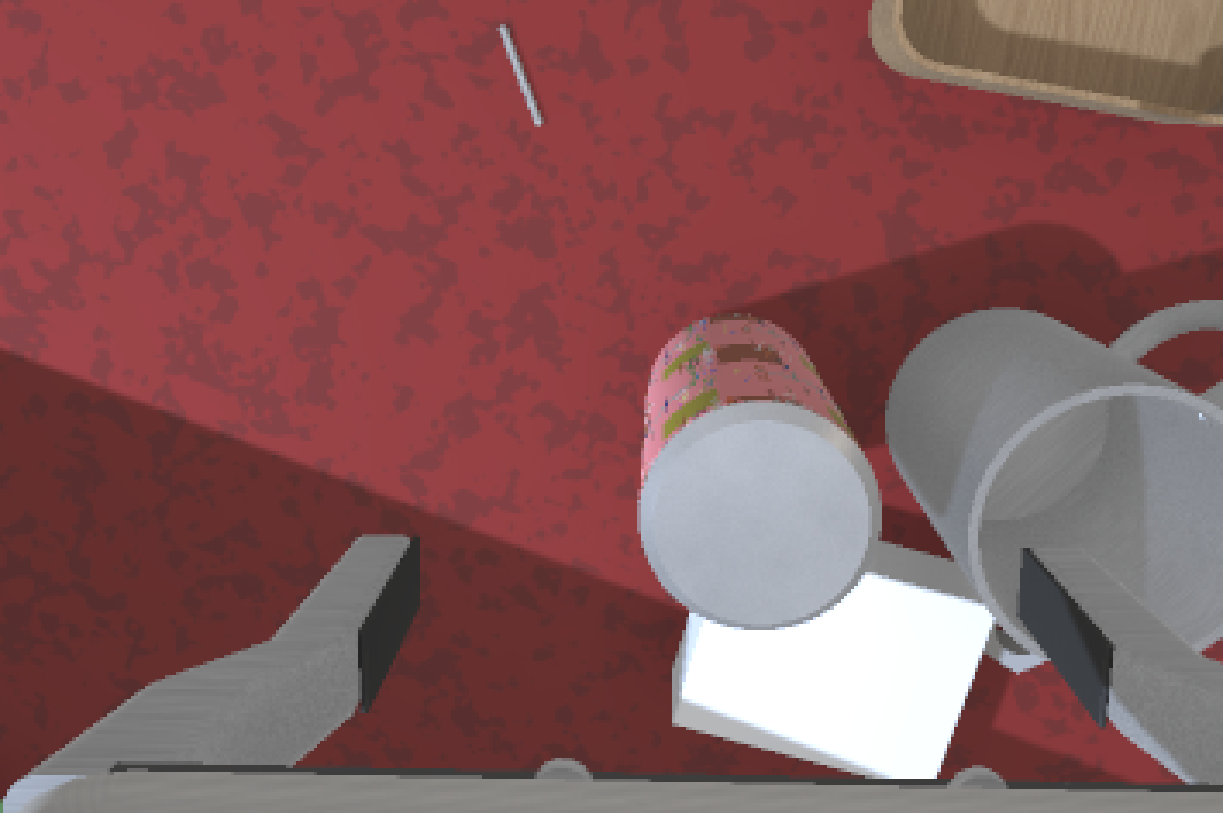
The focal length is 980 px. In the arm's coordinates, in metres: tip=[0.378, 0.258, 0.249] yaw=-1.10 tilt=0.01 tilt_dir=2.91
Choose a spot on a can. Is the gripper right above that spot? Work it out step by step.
Can: at (752, 480)
Going straight down, the gripper lands at: (686, 290)
Offset right in the picture ≈ 0.016 m
Offset up in the picture ≈ -0.028 m
Picture right, in the arm's axes = (cos(yaw), sin(yaw)) = (cos(-1.10), sin(-1.10)) = (0.454, -0.891)
Picture up, in the arm's axes = (-sin(yaw), cos(yaw)) = (0.891, 0.454)
Move = offset right · picture right + offset up · picture up = 0.016 · (0.454, -0.891) + (-0.028) · (0.891, 0.454) = (-0.018, -0.027) m
Target = tip + move = (0.378, 0.258) + (-0.018, -0.027) = (0.360, 0.231) m
Length of the move = √((-0.018)² + (-0.027)²) = 0.032 m
Lined up (within 0.02 m)? 0.032 ≥ 0.02, so no
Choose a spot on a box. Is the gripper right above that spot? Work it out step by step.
Box: at (845, 673)
Going straight down, the gripper lands at: (686, 290)
Offset right in the picture ≈ 0.061 m
Offset up in the picture ≈ -0.136 m
Picture right, in the arm's axes = (cos(yaw), sin(yaw)) = (cos(-1.10), sin(-1.10)) = (0.454, -0.891)
Picture up, in the arm's axes = (-sin(yaw), cos(yaw)) = (0.891, 0.454)
Move = offset right · picture right + offset up · picture up = 0.061 · (0.454, -0.891) + (-0.136) · (0.891, 0.454) = (-0.093, -0.116) m
Target = tip + move = (0.378, 0.258) + (-0.093, -0.116) = (0.285, 0.142) m
Length of the move = √((-0.093)² + (-0.116)²) = 0.149 m
Lined up (within 0.02 m)? 0.149 ≥ 0.02, so no
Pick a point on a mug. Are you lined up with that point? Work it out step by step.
Mug: at (1093, 463)
Going straight down, the gripper lands at: (686, 290)
Offset right in the picture ≈ 0.159 m
Offset up in the picture ≈ -0.064 m
Picture right, in the arm's axes = (cos(yaw), sin(yaw)) = (cos(-1.10), sin(-1.10)) = (0.454, -0.891)
Picture up, in the arm's axes = (-sin(yaw), cos(yaw)) = (0.891, 0.454)
Move = offset right · picture right + offset up · picture up = 0.159 · (0.454, -0.891) + (-0.064) · (0.891, 0.454) = (0.015, -0.171) m
Target = tip + move = (0.378, 0.258) + (0.015, -0.171) = (0.393, 0.087) m
Length of the move = √(0.015² + (-0.171)²) = 0.172 m
Lined up (within 0.02 m)? 0.172 ≥ 0.02, so no
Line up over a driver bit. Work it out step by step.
Driver bit: at (521, 74)
Going straight down, the gripper lands at: (686, 290)
Offset right in the picture ≈ -0.062 m
Offset up in the picture ≈ 0.081 m
Picture right, in the arm's axes = (cos(yaw), sin(yaw)) = (cos(-1.10), sin(-1.10)) = (0.454, -0.891)
Picture up, in the arm's axes = (-sin(yaw), cos(yaw)) = (0.891, 0.454)
Move = offset right · picture right + offset up · picture up = -0.062 · (0.454, -0.891) + 0.081 · (0.891, 0.454) = (0.044, 0.092) m
Target = tip + move = (0.378, 0.258) + (0.044, 0.092) = (0.422, 0.350) m
Length of the move = √(0.044² + 0.092²) = 0.102 m
Lined up before moving (within 0.02 m)? 0.102 ≥ 0.02, so no
